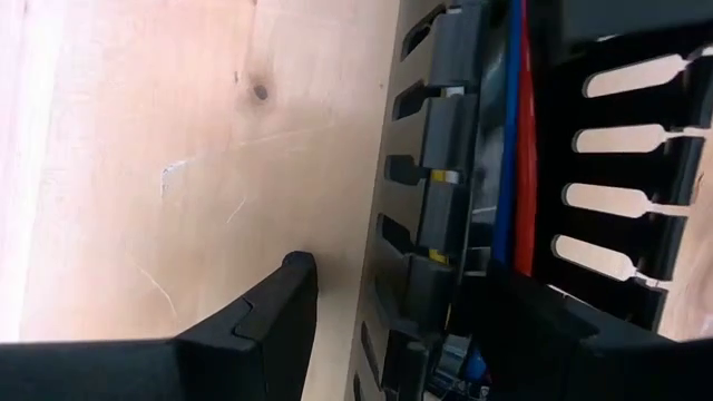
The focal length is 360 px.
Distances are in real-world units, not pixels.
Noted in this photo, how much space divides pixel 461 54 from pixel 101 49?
8.3 centimetres

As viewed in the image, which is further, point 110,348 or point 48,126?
point 48,126

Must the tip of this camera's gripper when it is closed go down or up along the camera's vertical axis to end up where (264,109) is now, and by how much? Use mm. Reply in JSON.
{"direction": "up", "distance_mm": 44}

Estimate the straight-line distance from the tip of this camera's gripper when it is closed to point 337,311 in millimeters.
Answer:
22

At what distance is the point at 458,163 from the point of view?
7.1cm

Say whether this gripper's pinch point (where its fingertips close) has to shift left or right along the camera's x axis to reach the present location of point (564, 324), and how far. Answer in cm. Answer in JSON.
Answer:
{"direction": "right", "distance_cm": 2.6}

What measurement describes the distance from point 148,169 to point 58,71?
0.095ft

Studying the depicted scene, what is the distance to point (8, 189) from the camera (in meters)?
0.09

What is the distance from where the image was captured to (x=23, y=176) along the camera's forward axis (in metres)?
0.09

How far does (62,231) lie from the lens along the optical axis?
91 mm

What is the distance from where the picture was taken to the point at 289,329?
7.3 centimetres

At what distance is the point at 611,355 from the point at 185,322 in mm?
100

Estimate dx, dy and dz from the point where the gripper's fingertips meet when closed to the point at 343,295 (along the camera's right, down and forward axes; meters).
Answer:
(-0.015, 0.009, 0.001)

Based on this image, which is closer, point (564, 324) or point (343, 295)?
point (564, 324)

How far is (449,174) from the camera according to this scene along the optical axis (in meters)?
0.07

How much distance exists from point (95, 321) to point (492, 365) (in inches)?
4.11

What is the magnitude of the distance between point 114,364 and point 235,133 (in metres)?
0.07

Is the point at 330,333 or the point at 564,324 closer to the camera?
the point at 564,324

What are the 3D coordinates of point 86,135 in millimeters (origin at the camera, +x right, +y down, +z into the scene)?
(-67, -17, 88)

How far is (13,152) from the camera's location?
3.36 inches

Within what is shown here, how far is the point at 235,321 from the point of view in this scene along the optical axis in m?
0.06

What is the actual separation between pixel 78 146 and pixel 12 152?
0.046 feet

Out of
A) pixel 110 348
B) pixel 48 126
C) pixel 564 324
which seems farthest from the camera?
pixel 48 126

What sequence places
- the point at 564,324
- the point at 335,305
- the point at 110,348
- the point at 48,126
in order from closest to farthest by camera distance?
the point at 110,348
the point at 564,324
the point at 48,126
the point at 335,305

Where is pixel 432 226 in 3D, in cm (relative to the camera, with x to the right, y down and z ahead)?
(1.5, 0.5, 7.3)

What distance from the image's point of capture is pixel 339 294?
0.362ft

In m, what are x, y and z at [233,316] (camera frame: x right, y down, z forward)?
(-0.022, 0.020, 0.064)
